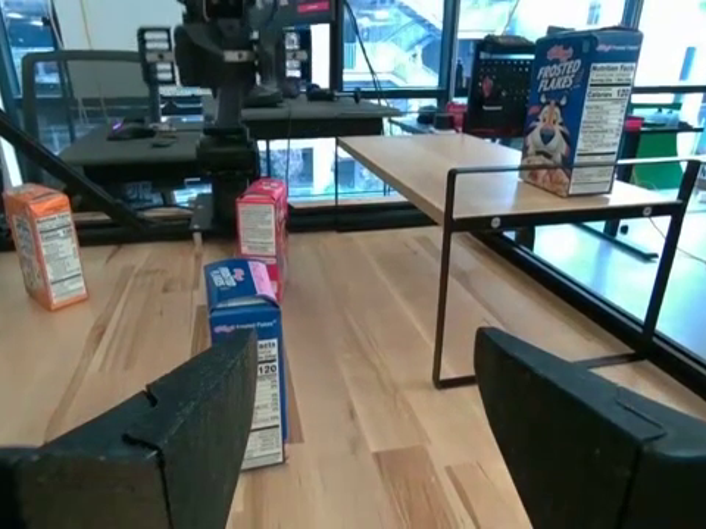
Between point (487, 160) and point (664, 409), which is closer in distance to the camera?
point (664, 409)

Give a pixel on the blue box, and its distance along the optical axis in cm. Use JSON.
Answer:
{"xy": [268, 400], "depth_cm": 29.3}

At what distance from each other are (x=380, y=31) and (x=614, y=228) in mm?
2148

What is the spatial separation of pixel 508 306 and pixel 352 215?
32.9cm

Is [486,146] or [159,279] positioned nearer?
[159,279]

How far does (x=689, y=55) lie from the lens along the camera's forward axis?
408.7 centimetres

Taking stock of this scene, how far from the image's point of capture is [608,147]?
15.01 inches

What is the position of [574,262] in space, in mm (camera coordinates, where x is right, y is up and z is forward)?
(1342, 13, 2976)

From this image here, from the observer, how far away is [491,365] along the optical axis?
0.322ft

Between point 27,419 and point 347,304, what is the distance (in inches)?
12.41

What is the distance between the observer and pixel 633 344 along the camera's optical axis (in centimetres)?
46.1

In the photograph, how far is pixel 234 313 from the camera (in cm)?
26.5

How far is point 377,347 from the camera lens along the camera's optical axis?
1.501 feet

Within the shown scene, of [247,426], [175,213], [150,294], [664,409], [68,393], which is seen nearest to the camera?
[664,409]

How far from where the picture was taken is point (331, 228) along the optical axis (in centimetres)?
77.3

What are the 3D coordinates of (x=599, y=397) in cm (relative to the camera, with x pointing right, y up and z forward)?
(3.6, -2.0, 7.2)

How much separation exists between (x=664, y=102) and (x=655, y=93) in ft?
0.47

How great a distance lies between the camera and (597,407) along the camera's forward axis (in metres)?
0.07
